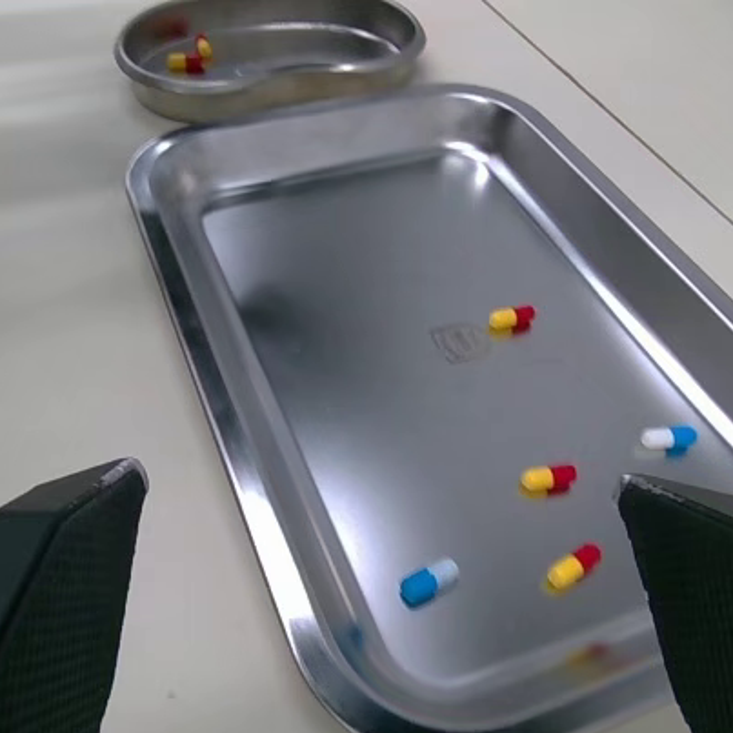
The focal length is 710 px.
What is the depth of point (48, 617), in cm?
6.8
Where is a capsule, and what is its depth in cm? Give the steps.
Pixel: (581, 562)
Edge pixels: (547, 589), (597, 546)
Size in the image = √((597 - 547)² + (589 - 546)²) = 66 px
True size ≈ 2.2 cm
Distance from the camera = focal length · true size / size in the image = 710 · 2.2 / 66 = 23.7 cm
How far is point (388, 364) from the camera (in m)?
0.283
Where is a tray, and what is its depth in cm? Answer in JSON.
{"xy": [335, 244], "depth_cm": 32.4}
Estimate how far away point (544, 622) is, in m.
0.221
